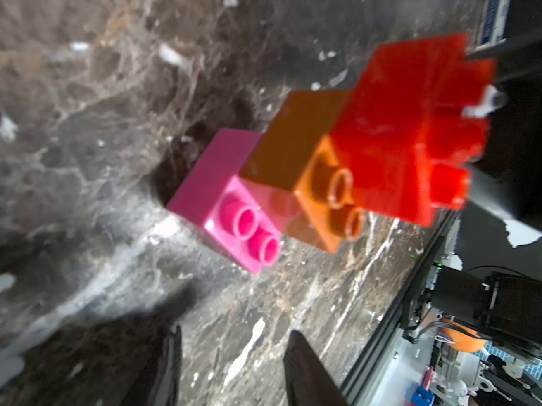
In the real scene, the pink brick at (225, 186) and the red brick at (409, 117) are separated by 4.7 centimeters, point to point.
In this image, the depth of the spot at (505, 173) is roughly 12.1 centimeters.
Seen from the camera, the red brick at (409, 117) lies at a depth of 6.8 centimeters.
The orange brick at (289, 147) lies at roughly 7.5 centimeters from the camera.
From where the picture was taken, the pink brick at (225, 186) is about 7.6 centimeters away.
The z-distance from the camera to the spot at (162, 313) is 9.0 centimeters.
In camera coordinates, the spot at (139, 76) has a depth of 6.6 centimeters.
